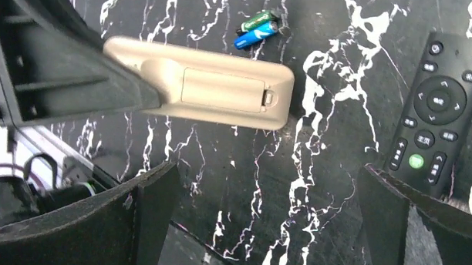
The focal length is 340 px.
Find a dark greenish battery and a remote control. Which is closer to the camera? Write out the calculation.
Dark greenish battery: pixel (268, 16), depth ≈ 27.5 cm
Remote control: pixel (456, 63), depth ≈ 19.6 cm
Compare the depths: 19.6 < 27.5
Closer to the camera: remote control
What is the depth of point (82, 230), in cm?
7.8
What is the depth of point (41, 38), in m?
0.199
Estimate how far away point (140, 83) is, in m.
0.216
